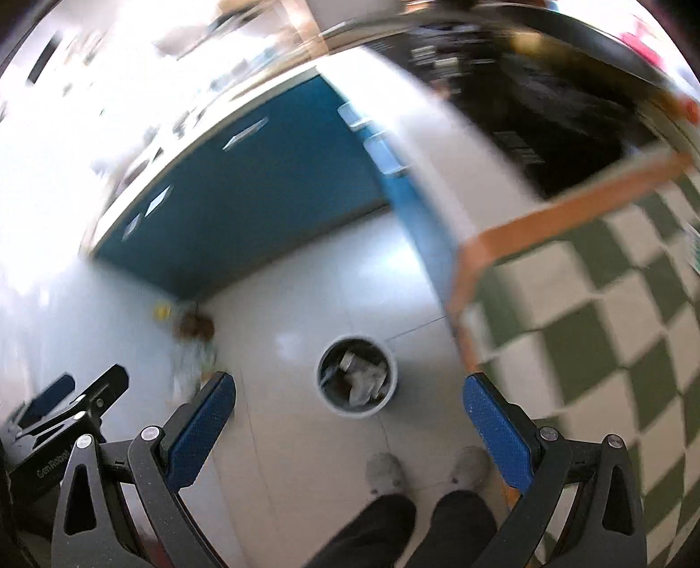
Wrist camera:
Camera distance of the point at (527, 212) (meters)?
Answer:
The point at (527, 212) sits about 0.255 meters away.
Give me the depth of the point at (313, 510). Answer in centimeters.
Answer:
Its depth is about 83.3 centimeters.
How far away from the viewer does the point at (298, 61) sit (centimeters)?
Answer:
I'd say 63.1 centimeters.
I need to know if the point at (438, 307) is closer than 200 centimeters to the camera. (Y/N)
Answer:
Y
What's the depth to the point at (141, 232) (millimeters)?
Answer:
Estimated at 886 millimeters.
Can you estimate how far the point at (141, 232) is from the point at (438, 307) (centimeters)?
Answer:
Around 123.5 centimeters.
